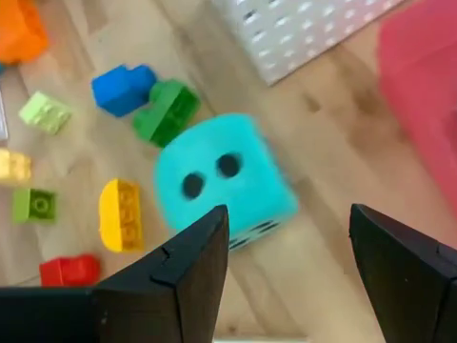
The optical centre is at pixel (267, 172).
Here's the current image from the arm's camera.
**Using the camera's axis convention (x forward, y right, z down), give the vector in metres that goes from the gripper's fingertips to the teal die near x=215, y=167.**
0.095, -0.044, -0.021

